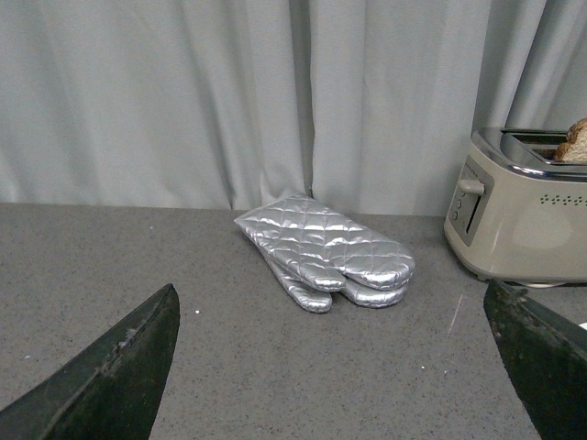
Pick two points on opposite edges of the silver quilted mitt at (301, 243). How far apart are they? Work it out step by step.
Physical size ≈ 27.8 cm
Edges: (245, 214), (402, 295)
Size in the image = √((402 − 245)² + (295 − 214)²) = 177 px
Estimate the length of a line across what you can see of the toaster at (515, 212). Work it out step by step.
Physical size ≈ 23.6 cm
Edges: (515, 129), (515, 280)
Size in the image = 280 − 129 = 151 px
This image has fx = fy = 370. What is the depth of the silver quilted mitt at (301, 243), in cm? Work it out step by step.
Depth = focal length × physical size / size in the image = 370 × 27.8 / 177 = 58.1 cm
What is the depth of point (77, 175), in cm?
66.6
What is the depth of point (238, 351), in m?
0.42
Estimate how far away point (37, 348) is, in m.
0.42
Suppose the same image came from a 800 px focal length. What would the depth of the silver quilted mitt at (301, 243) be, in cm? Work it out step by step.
Depth = focal length × physical size / size in the image = 800 × 27.8 / 177 = 125.6 cm
